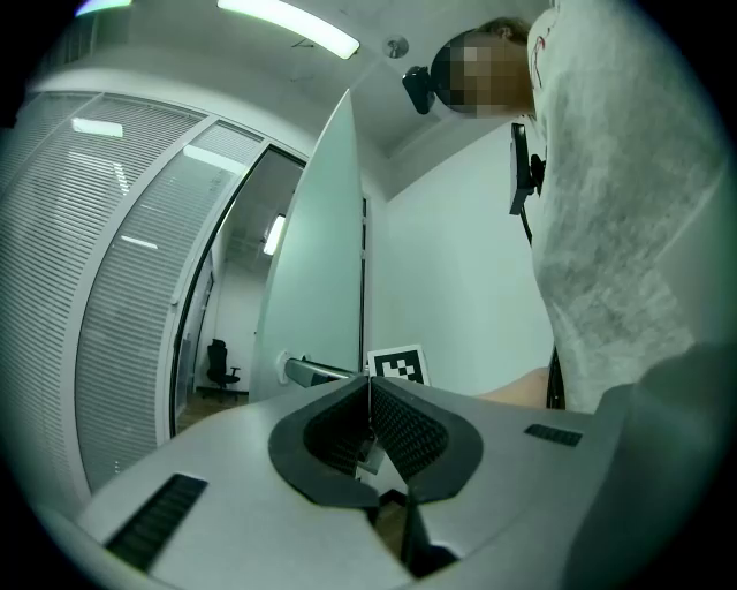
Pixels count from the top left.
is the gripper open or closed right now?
closed, at least at the tips

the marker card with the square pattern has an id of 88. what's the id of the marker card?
88

Please determine how far apart the spot at pixel x=317, y=371 and the spot at pixel x=410, y=212 are. [centimeters] Round it. Number only.
141

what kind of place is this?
an office with glass partitions

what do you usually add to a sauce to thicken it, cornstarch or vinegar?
cornstarch

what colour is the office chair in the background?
the chair is black.

